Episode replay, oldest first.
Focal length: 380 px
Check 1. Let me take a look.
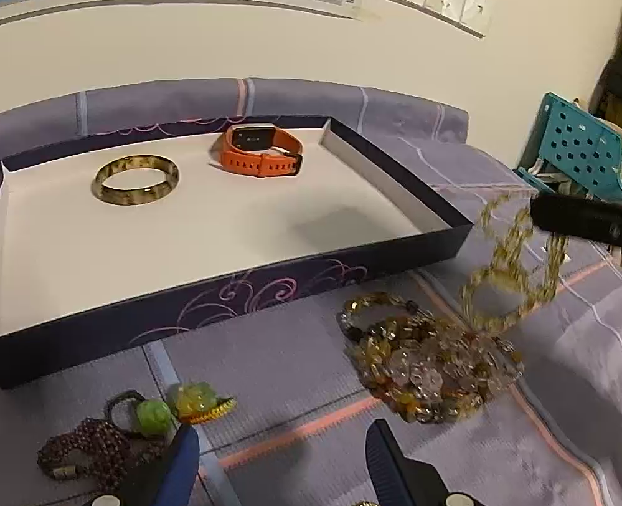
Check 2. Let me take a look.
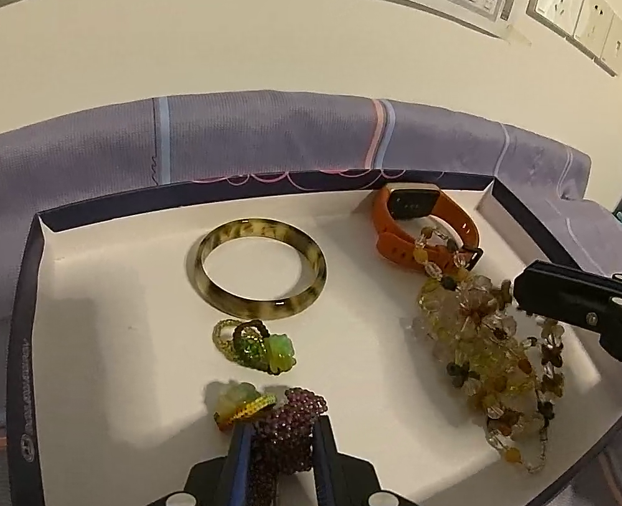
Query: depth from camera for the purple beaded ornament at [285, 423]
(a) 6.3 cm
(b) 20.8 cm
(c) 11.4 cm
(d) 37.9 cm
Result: (c) 11.4 cm
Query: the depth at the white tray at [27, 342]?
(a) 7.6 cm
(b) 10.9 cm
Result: (b) 10.9 cm
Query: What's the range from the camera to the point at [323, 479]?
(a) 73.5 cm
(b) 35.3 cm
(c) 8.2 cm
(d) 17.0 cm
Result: (c) 8.2 cm
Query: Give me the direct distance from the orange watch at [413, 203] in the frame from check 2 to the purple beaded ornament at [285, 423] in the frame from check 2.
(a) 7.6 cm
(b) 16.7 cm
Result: (b) 16.7 cm
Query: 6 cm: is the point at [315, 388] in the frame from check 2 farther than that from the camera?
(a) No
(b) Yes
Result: (b) Yes
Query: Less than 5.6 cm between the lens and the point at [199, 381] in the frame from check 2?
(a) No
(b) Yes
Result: (a) No
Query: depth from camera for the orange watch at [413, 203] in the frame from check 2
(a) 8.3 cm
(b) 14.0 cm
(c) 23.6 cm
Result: (c) 23.6 cm
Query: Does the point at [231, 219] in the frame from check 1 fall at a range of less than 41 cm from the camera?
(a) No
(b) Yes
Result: (b) Yes
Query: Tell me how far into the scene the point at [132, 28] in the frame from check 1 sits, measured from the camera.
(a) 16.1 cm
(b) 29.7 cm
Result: (b) 29.7 cm
